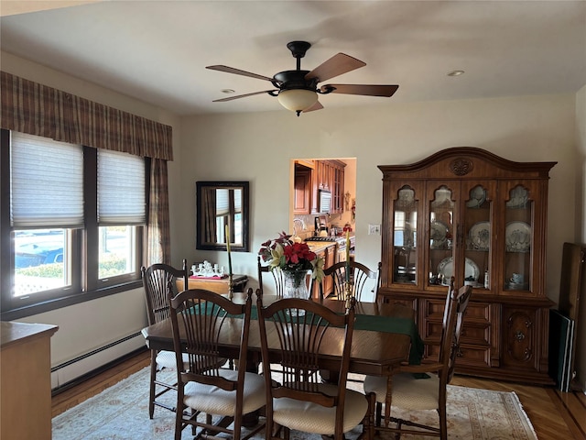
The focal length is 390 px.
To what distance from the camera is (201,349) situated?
2.16 meters

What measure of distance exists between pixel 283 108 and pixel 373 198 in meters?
1.45

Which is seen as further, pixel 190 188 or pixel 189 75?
pixel 190 188

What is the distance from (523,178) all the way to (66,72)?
4.08 meters

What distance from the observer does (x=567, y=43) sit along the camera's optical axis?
2627mm

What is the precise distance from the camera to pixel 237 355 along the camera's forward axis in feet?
7.02

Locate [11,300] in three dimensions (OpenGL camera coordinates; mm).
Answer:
(-2099, -597, -2932)

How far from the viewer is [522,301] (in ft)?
11.5

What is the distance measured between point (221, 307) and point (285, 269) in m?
0.60

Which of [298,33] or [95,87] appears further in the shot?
[95,87]

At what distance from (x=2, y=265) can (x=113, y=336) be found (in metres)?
1.35

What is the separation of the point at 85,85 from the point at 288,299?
115 inches

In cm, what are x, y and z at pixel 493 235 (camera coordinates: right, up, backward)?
(185, -14, -365)

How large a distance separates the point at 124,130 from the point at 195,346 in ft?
8.43

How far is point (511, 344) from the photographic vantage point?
11.8 feet

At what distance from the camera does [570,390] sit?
3.41 m

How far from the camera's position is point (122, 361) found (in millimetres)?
3900

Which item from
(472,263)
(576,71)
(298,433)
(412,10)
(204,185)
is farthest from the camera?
(204,185)

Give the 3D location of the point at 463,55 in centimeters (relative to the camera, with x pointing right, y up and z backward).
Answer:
(124, 119, -286)

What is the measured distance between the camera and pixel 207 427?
224 cm

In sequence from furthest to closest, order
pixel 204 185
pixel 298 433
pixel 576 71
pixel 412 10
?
pixel 204 185
pixel 576 71
pixel 298 433
pixel 412 10

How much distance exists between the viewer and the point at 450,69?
124 inches

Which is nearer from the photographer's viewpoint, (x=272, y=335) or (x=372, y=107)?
(x=272, y=335)
